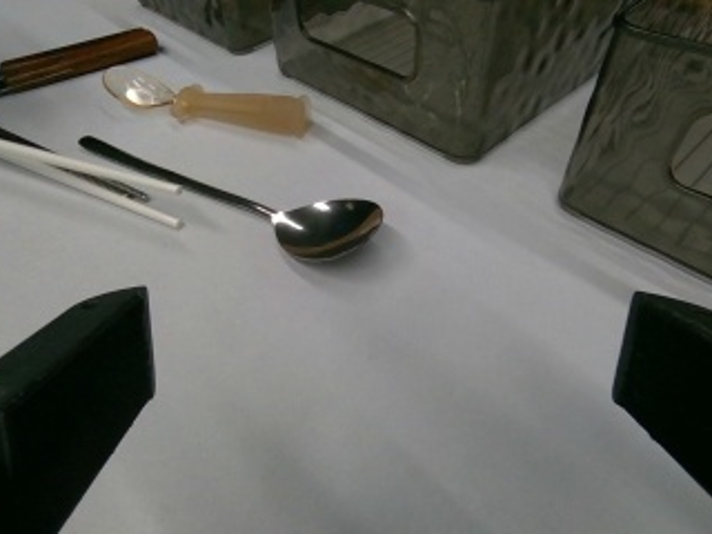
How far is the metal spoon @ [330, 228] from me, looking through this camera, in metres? The metal spoon @ [330, 228] is at a depth of 0.189 m.
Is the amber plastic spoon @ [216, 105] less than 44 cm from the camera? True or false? true
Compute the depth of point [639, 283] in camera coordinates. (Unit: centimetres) The z-distance from the camera to point [639, 283] is 18.5 cm.
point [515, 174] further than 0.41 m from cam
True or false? false
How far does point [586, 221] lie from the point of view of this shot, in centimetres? Point [586, 221] appears at a camera distance of 20.7 cm.
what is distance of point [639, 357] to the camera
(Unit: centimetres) Point [639, 357] appears at a camera distance of 9.0 cm.
